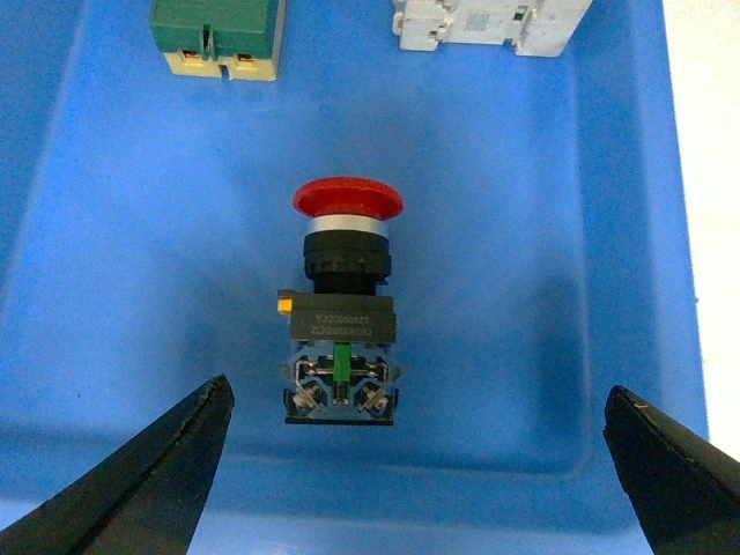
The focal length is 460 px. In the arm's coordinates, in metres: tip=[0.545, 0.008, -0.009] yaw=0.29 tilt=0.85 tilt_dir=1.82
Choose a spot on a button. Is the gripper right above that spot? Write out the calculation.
Button: pixel (343, 313)
Going straight down, the gripper lands at: (391, 396)
Gap right in the picture ≈ -0.015 m
Gap up in the picture ≈ 0.023 m
Picture right, in the arm's axes = (cos(yaw), sin(yaw)) = (cos(0.29), sin(0.29)) = (0.958, 0.286)
Picture up, in the arm's axes = (-sin(yaw), cos(yaw)) = (-0.286, 0.958)
Move = gap right × picture right + gap up × picture up = -0.015 × (0.958, 0.286) + 0.023 × (-0.286, 0.958) = (-0.021, 0.018) m
Goal = tip + move = (0.545, 0.008) + (-0.021, 0.018) = (0.524, 0.026) m
Length of the move = √((-0.021)² + 0.018²) = 0.028 m
Lined up (within 0.02 m)? 0.028 ≥ 0.02, so no
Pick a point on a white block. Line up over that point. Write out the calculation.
White block: pixel (491, 23)
Going straight down, the gripper lands at: (391, 396)
Gap right in the picture ≈ 0.043 m
Gap up in the picture ≈ 0.154 m
Picture right, in the arm's axes = (cos(yaw), sin(yaw)) = (cos(0.29), sin(0.29)) = (0.958, 0.286)
Picture up, in the arm's axes = (-sin(yaw), cos(yaw)) = (-0.286, 0.958)
Move = gap right × picture right + gap up × picture up = 0.043 × (0.958, 0.286) + 0.154 × (-0.286, 0.958) = (-0.003, 0.160) m
Goal = tip + move = (0.545, 0.008) + (-0.003, 0.160) = (0.542, 0.168) m
Length of the move = √((-0.003)² + 0.160²) = 0.160 m
Lined up before moving (within 0.02 m)? 0.160 ≥ 0.02, so no
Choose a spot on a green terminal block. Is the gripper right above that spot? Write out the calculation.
Green terminal block: pixel (217, 35)
Going straight down, the gripper lands at: (391, 396)
Gap right in the picture ≈ -0.066 m
Gap up in the picture ≈ 0.128 m
Picture right, in the arm's axes = (cos(yaw), sin(yaw)) = (cos(0.29), sin(0.29)) = (0.958, 0.286)
Picture up, in the arm's axes = (-sin(yaw), cos(yaw)) = (-0.286, 0.958)
Move = gap right × picture right + gap up × picture up = -0.066 × (0.958, 0.286) + 0.128 × (-0.286, 0.958) = (-0.100, 0.104) m
Goal = tip + move = (0.545, 0.008) + (-0.100, 0.104) = (0.445, 0.112) m
Length of the move = √((-0.100)² + 0.104²) = 0.144 m
Lined up (within 0.02 m)? 0.144 ≥ 0.02, so no
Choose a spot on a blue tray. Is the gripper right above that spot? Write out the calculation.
Blue tray: pixel (117, 290)
Going straight down, the gripper lands at: (391, 396)
Gap right in the picture ≈ -0.100 m
Gap up in the picture ≈ 0.038 m
Picture right, in the arm's axes = (cos(yaw), sin(yaw)) = (cos(0.29), sin(0.29)) = (0.958, 0.286)
Picture up, in the arm's axes = (-sin(yaw), cos(yaw)) = (-0.286, 0.958)
Move = gap right × picture right + gap up × picture up = -0.100 × (0.958, 0.286) + 0.038 × (-0.286, 0.958) = (-0.107, 0.008) m
Goal = tip + move = (0.545, 0.008) + (-0.107, 0.008) = (0.438, 0.016) m
Length of the move = √((-0.107)² + 0.008²) = 0.107 m
Lined up (within 0.02 m)? 0.107 ≥ 0.02, so no
